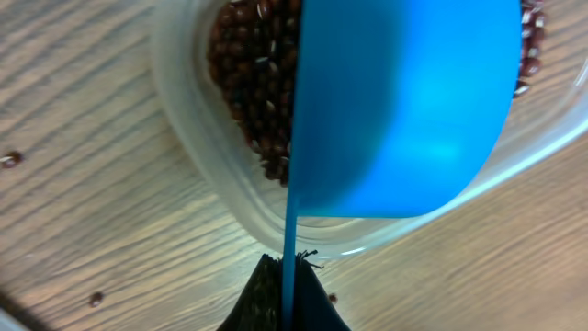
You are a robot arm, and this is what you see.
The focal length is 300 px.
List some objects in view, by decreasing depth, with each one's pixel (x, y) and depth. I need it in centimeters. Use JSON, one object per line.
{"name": "clear plastic container", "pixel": [552, 115], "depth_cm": 20.6}
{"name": "dark red bean", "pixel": [96, 299], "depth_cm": 18.0}
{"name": "dark red bean", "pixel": [228, 63], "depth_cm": 12.1}
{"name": "dark red bean", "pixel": [236, 49], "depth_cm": 12.0}
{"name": "dark red bean", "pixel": [243, 32], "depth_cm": 11.9}
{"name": "dark red bean", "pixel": [277, 23], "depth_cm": 11.7}

